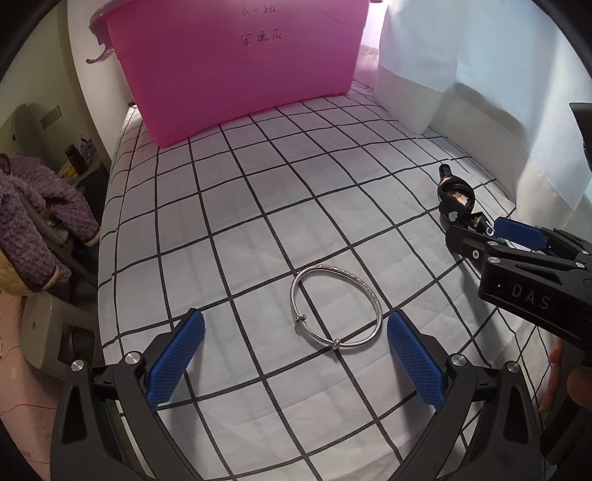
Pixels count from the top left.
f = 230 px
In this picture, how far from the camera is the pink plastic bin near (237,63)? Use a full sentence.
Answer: From the lens, the pink plastic bin near (237,63) is about 174 millimeters away.
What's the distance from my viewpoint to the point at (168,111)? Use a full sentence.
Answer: Judging by eye, the point at (168,111) is 178 millimeters from the camera.
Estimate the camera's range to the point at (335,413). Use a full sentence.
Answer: The distance from the camera to the point at (335,413) is 89 millimeters.
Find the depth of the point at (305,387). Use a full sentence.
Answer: The camera is separated from the point at (305,387) by 97 millimeters.
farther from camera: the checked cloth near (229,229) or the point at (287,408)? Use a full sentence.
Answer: Between the checked cloth near (229,229) and the point at (287,408), the greater distance from the camera belongs to the checked cloth near (229,229).
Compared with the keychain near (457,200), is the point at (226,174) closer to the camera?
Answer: No
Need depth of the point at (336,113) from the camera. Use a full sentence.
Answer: From the viewpoint of this photo, the point at (336,113) is 252 millimeters away.
